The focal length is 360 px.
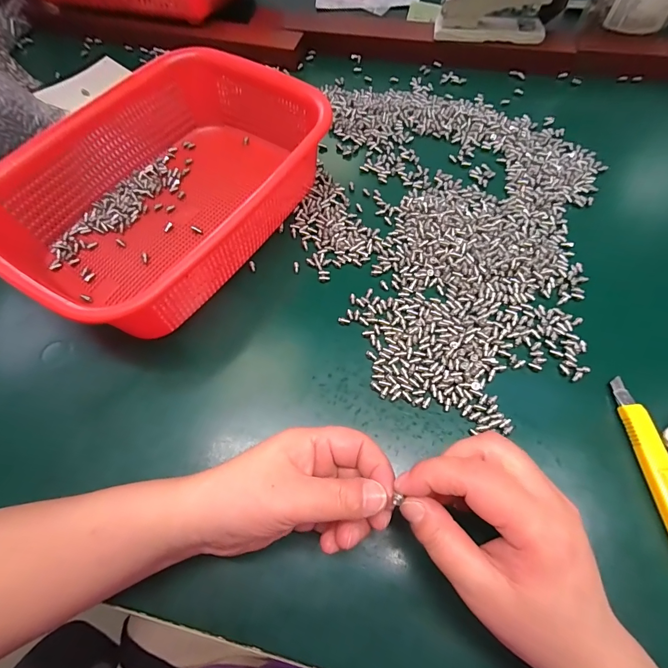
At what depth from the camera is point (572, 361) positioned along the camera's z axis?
0.923ft

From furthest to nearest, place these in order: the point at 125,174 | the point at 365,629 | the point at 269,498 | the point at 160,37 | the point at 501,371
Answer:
the point at 160,37 → the point at 125,174 → the point at 501,371 → the point at 365,629 → the point at 269,498

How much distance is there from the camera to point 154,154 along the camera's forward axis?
395 millimetres

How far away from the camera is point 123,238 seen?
34.9 centimetres

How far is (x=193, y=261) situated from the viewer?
0.254 m

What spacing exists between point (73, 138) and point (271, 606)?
411 mm

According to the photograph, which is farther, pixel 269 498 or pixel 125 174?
pixel 125 174

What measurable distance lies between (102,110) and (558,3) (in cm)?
53.5

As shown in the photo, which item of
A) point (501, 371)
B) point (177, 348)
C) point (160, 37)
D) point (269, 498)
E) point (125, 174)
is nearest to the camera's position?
point (269, 498)

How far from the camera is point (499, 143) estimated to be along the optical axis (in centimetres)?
39.6

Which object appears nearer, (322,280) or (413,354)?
(413,354)

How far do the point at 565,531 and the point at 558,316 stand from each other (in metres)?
0.194

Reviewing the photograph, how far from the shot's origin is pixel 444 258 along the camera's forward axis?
322mm

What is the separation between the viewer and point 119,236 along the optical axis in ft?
1.147

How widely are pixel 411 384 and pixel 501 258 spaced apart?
14.5 centimetres

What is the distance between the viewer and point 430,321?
0.303 m

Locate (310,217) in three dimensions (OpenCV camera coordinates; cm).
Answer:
(-2.2, -11.3, 36.2)

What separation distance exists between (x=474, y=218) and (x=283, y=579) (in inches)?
13.29

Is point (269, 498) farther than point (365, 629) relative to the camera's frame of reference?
No

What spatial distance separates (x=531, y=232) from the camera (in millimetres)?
341

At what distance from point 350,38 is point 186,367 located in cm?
46.6

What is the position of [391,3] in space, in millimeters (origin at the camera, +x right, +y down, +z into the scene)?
(82, -457, 525)

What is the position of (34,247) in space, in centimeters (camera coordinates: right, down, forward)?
(-27.2, -7.8, 33.5)
